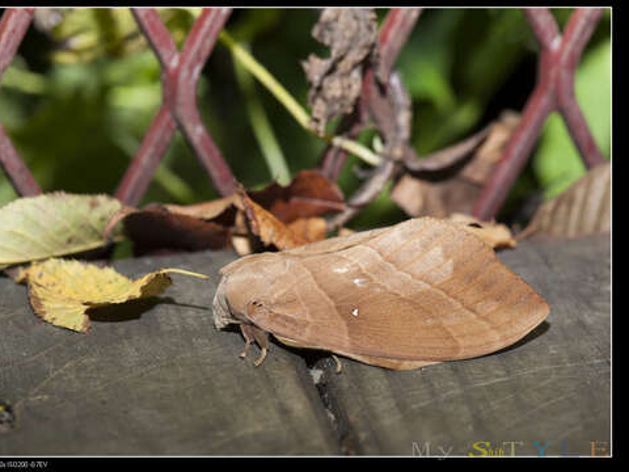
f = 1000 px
I'd like the distance from the camera to the brown moth. Report lengths in m. Format: JSON
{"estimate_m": 0.144}
Give your best guess for how wide the brown moth is. Report lengths in m. Format: JSON
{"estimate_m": 0.020}
What's the end-to-end length of the brown moth in m? Format: JSON
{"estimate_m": 0.048}
